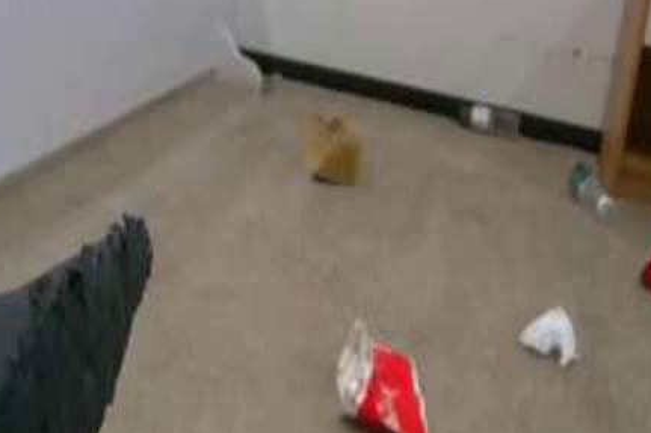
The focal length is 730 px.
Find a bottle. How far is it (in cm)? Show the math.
Pixel: (585, 187)
Endpoints: (572, 169), (606, 217)
Size in pixels = √((606 - 572)² + (217 - 169)²) = 59 px
Physical size ≈ 13.5 cm
Depth = focal length × physical size / size in pixels = 730 × 13.5 / 59 = 167.0 cm
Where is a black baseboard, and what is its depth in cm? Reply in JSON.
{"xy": [423, 100], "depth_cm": 207.2}
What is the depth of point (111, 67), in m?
1.50
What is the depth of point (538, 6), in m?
1.96
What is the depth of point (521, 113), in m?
2.03
